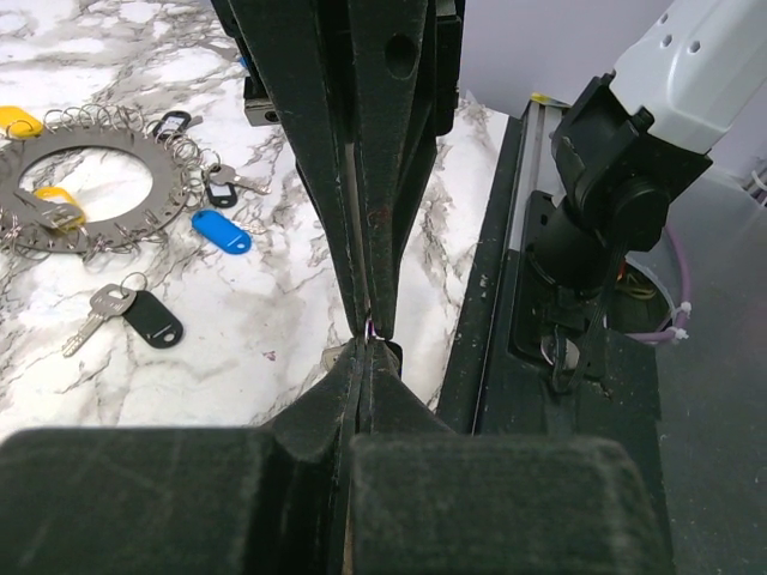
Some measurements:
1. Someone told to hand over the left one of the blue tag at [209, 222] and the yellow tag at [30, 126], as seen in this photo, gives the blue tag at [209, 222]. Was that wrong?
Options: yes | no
yes
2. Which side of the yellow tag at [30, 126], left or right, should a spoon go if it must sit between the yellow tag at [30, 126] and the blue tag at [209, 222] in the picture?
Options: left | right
right
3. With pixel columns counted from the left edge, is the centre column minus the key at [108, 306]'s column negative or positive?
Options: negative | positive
positive
